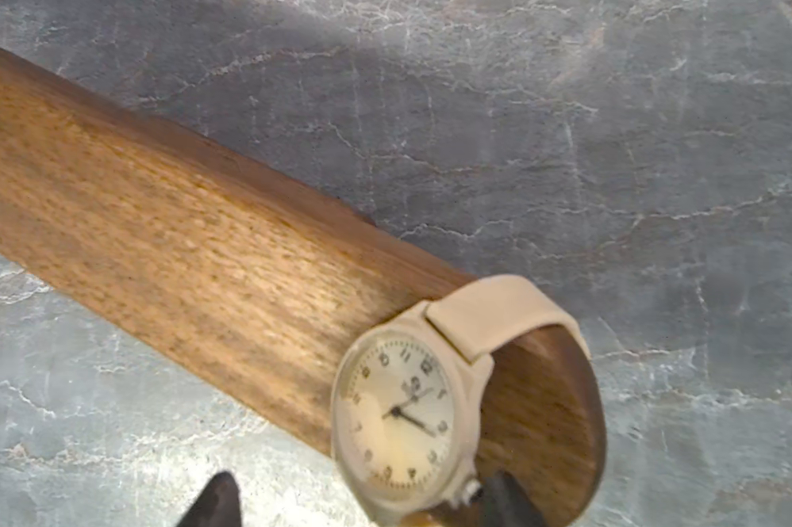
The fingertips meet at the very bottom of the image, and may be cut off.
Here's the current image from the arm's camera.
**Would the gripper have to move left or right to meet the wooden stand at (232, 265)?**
Left.

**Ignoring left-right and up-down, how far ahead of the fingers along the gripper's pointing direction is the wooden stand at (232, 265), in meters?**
Approximately 0.038 meters.

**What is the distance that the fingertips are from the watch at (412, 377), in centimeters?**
Approximately 2.4 centimeters.

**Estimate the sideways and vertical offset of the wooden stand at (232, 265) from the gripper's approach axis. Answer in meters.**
Left 0.028 meters; up 0.024 meters.

